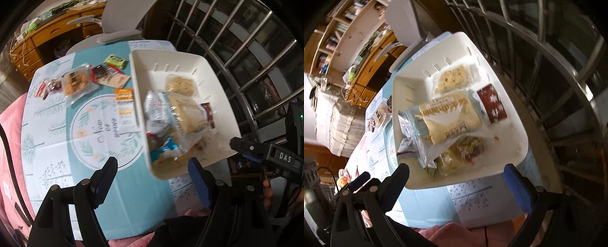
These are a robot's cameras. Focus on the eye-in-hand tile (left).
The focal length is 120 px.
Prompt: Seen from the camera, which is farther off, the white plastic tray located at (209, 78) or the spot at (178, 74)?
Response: The spot at (178, 74).

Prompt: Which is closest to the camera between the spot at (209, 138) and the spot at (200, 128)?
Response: The spot at (200, 128).

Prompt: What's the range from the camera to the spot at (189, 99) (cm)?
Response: Roughly 28.8cm.

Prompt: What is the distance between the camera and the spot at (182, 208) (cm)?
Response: Roughly 24.9cm.

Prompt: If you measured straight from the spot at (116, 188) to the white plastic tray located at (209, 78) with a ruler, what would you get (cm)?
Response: Roughly 40.8cm.

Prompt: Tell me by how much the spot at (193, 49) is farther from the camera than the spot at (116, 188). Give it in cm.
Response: Roughly 24.4cm.

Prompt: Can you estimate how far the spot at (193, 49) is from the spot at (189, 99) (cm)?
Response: Roughly 41.3cm.

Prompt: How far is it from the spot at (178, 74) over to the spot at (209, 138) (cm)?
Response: Roughly 23.7cm.

